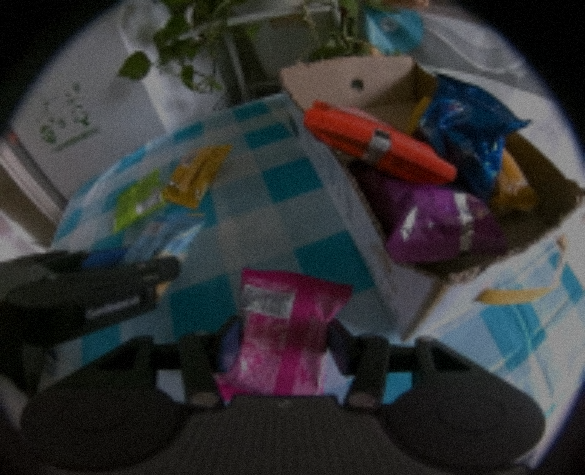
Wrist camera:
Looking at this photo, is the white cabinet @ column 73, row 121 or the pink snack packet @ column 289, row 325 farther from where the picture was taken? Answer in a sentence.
I think the white cabinet.
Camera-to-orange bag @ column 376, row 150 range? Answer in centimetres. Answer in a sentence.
The depth is 14.1 cm.
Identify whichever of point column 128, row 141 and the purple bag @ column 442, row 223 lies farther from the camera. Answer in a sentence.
Point column 128, row 141 is the farther one.
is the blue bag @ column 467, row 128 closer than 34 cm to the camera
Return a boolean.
True
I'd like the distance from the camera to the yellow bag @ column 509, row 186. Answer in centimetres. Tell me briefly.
Around 15.3 cm.
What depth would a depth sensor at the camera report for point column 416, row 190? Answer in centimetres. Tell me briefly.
Depth: 13.9 cm.
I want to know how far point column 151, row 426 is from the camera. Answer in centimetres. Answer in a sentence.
It's about 4.2 cm away.
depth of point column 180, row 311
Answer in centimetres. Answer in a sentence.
It's roughly 20.4 cm from the lens.
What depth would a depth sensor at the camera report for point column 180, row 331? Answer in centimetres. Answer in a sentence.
That's 19.3 cm.
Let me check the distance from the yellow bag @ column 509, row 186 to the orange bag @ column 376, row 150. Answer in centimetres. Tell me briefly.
Somewhere around 12.3 cm.
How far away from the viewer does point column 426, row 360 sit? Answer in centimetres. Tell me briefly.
6.9 cm from the camera.
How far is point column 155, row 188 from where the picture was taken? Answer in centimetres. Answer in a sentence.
Its depth is about 28.3 cm.
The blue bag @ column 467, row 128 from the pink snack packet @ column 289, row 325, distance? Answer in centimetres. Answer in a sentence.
The distance is about 17.2 cm.
